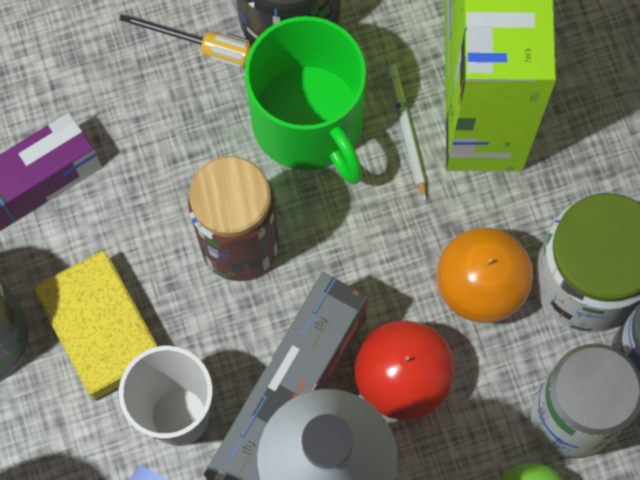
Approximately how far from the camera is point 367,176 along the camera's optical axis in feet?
4.24

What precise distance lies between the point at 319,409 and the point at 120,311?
0.995 ft

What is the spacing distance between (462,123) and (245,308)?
23.1 centimetres

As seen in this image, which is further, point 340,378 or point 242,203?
point 340,378

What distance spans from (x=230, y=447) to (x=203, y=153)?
26.8cm

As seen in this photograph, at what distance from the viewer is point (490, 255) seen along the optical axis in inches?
47.37

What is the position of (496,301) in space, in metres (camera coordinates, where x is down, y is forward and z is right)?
(0.046, 1.203, 0.133)

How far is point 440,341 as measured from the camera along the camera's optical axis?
3.933ft

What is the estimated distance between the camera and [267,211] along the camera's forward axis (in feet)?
3.78

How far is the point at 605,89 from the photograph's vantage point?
51.64 inches

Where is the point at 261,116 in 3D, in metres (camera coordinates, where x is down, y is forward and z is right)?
(-0.094, 1.213, -0.045)

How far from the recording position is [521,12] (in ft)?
3.64

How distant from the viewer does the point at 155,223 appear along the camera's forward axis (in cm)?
128.3

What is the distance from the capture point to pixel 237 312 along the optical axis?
4.142 feet

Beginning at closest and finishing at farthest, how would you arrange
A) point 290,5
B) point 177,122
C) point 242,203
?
point 242,203
point 290,5
point 177,122

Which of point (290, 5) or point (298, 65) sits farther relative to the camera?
point (298, 65)

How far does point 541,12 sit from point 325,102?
25.1cm
